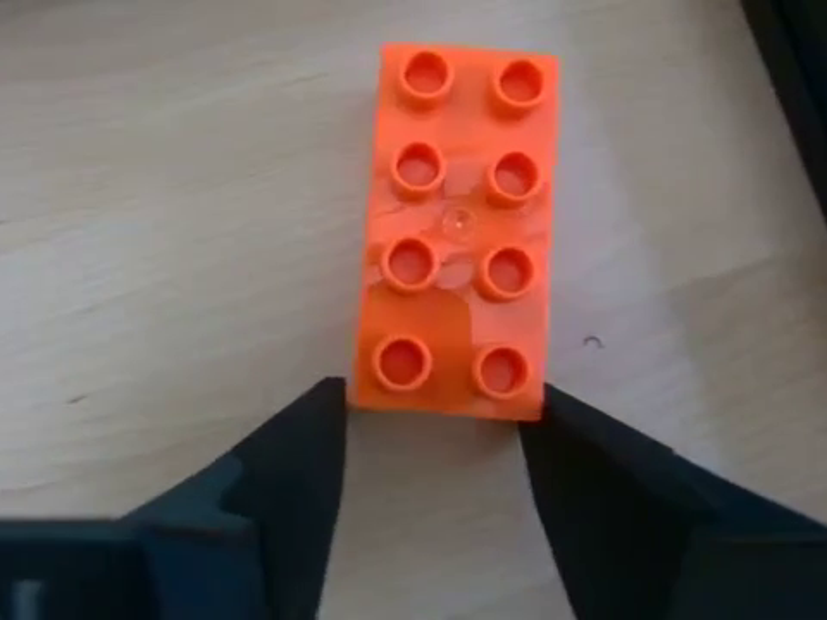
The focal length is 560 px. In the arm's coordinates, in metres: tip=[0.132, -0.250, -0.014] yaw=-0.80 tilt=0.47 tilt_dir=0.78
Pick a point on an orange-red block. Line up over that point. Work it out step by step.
Orange-red block: at (457, 228)
Going straight down, the gripper lands at: (437, 399)
Gap right in the picture: about 0.001 m
Gap up in the picture: about 0.028 m
Picture right, in the arm's axes = (cos(yaw), sin(yaw)) = (cos(-0.80), sin(-0.80)) = (0.697, -0.717)
Picture up, in the arm's axes = (-sin(yaw), cos(yaw)) = (0.717, 0.697)
Move = gap right * picture right + gap up * picture up = 0.001 * (0.697, -0.717) + 0.028 * (0.717, 0.697) = (0.021, 0.019) m
New position = tip + move = (0.132, -0.250) + (0.021, 0.019) = (0.153, -0.231) m
Distance to move = sqrt(0.021^2 + 0.019^2) = 0.028 m
Lined up already (within 0.02 m)? 0.028 >= 0.02, so no
